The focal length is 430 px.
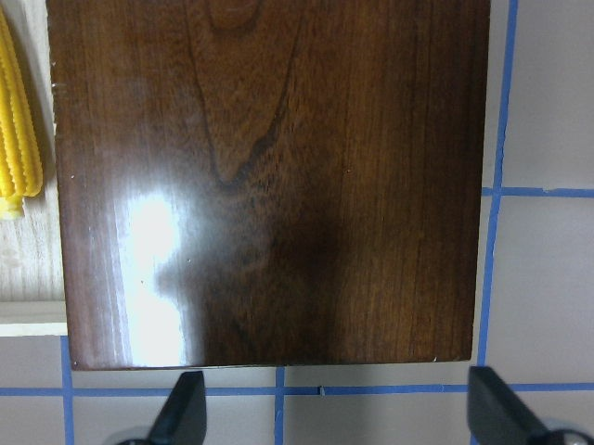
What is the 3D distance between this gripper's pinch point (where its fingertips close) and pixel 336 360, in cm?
13.4

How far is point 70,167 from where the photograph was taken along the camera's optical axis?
10.30 inches

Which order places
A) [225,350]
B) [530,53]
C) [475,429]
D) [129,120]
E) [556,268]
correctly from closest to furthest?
[475,429], [129,120], [225,350], [530,53], [556,268]

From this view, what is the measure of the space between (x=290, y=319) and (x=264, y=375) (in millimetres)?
251

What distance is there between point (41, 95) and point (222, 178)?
286 millimetres

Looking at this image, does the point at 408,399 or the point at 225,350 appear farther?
the point at 408,399

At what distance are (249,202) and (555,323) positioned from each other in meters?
0.439

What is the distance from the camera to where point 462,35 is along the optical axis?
0.889 feet

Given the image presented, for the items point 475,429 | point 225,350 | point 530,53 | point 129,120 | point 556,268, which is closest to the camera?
point 475,429

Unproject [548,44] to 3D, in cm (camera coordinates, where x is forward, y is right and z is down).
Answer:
(47.4, 27.5, -19.9)

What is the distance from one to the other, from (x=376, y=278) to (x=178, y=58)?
0.609 ft

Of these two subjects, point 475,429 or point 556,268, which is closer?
point 475,429

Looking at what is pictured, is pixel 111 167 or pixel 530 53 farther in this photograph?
pixel 530 53

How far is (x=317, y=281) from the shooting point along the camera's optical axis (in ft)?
0.927

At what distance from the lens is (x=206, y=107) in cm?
26.5

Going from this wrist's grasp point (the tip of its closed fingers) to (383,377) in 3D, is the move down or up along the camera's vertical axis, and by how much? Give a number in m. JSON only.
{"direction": "down", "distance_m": 0.126}

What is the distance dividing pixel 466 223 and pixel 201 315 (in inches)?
7.23

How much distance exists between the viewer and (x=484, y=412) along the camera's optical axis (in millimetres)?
131

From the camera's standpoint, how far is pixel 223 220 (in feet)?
0.898

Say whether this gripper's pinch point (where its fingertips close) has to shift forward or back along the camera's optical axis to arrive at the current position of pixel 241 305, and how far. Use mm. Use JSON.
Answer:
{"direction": "forward", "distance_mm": 120}

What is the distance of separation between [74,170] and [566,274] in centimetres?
52.6

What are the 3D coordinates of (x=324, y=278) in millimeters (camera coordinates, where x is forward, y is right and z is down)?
(282, 16, 36)

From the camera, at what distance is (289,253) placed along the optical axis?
0.279m

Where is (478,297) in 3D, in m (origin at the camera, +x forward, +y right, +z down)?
(0.505, 0.210, 0.086)

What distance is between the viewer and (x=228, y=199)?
27.3 cm

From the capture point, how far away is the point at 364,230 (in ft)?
0.921

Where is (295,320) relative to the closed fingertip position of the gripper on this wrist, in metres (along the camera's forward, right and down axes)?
(0.124, -0.015, 0.006)
